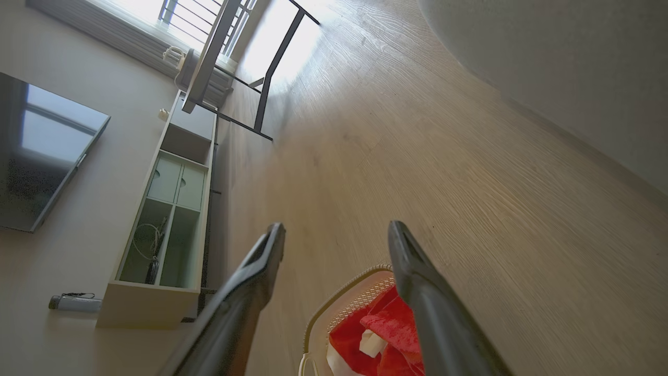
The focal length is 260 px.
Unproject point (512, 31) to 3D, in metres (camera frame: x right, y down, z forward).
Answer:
(0.159, -0.138, 0.223)

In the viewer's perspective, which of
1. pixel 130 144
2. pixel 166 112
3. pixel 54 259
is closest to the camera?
pixel 54 259

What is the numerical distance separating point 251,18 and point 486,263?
3.376 m

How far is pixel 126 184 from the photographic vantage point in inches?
67.63

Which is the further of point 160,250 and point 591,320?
point 160,250

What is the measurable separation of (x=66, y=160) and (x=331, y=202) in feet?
5.768

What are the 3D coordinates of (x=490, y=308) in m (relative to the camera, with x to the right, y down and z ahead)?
(0.256, 0.200, 0.416)

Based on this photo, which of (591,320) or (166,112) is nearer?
(591,320)

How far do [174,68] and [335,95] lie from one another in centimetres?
286.1

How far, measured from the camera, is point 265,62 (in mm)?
2128

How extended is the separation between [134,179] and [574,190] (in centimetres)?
225.2

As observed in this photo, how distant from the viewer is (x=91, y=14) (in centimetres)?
246.2

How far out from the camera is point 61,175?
1.430 meters

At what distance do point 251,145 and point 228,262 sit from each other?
75.7 cm

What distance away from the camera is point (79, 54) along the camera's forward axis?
2.305m

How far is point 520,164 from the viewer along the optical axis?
44.8 cm

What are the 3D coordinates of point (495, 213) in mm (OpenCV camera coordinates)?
(287, 48, 455)

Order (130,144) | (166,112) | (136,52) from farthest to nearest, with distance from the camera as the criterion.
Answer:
(136,52) > (166,112) > (130,144)

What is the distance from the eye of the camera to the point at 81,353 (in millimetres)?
1058

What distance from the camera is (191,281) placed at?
1244 mm

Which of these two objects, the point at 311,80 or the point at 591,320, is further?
the point at 311,80

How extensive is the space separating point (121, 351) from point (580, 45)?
174.6cm

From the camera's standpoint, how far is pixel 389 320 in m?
0.422
